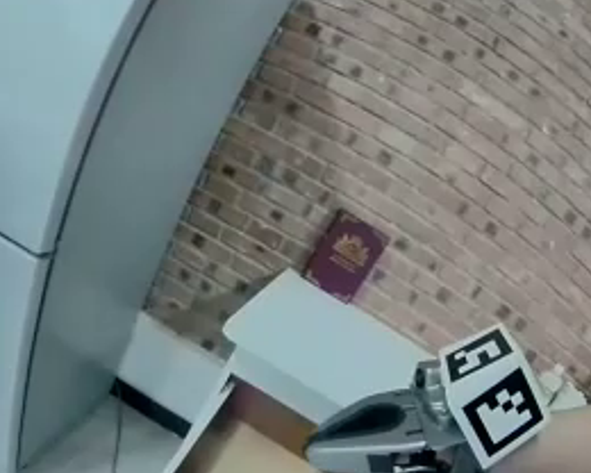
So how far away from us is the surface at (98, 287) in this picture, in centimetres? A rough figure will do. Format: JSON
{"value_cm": 69}

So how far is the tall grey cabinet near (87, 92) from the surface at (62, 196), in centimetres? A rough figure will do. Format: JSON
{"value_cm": 16}

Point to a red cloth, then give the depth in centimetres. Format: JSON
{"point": null, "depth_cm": null}

